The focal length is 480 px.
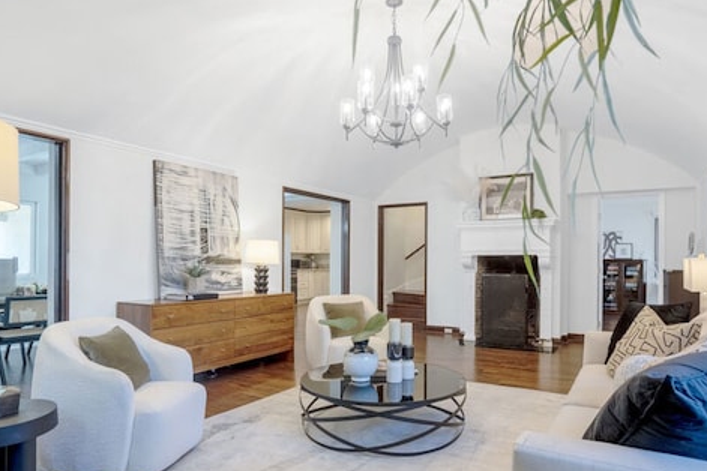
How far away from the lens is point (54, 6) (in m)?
2.98

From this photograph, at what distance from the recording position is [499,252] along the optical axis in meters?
6.36

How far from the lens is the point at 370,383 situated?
3057 millimetres

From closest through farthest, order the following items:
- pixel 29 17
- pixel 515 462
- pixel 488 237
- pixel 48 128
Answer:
pixel 515 462 → pixel 29 17 → pixel 48 128 → pixel 488 237

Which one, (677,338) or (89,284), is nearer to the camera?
(677,338)

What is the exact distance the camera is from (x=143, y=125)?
4400 millimetres

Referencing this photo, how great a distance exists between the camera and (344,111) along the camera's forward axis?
3931 mm

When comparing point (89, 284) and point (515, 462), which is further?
point (89, 284)

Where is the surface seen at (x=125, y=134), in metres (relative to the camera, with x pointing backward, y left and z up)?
(-4.41, 2.00, 0.88)

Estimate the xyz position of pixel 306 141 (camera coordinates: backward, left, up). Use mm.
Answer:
(-5837, 542, 1108)

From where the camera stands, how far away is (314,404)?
11.5 ft

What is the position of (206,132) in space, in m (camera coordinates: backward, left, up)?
(-4.88, 1.44, 1.00)

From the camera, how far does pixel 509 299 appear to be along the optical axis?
6172 millimetres

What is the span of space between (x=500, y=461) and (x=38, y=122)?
4.09 metres

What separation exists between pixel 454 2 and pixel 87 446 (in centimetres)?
361

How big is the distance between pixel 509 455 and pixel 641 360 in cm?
98

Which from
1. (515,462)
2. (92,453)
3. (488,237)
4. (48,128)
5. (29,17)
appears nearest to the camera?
(515,462)

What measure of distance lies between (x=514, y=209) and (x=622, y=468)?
5.41 m

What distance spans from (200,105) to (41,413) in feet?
10.0

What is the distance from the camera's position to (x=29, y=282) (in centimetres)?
663

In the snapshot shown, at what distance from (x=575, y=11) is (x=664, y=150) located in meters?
3.28

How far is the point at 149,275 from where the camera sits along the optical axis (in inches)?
184

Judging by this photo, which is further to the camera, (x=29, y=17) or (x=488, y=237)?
(x=488, y=237)
